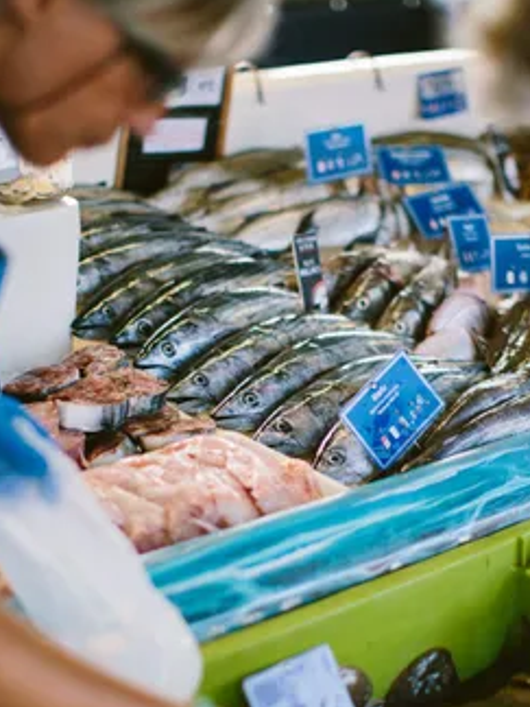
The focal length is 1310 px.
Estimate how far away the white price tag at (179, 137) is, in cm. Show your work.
Edges: (144, 137), (206, 135)
True size ≈ 22.8 cm
Apparent size = √((206 − 144)² + (137 − 135)²) = 62 px
Distance = focal length × true size ÷ apparent size = 1310 × 22.8 ÷ 62 = 481.7 cm
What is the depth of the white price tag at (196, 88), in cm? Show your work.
Edges: (169, 97), (222, 97)
True size ≈ 19.8 cm
Apparent size = 222 − 169 = 53 px
Distance = focal length × true size ÷ apparent size = 1310 × 19.8 ÷ 53 = 489.4 cm
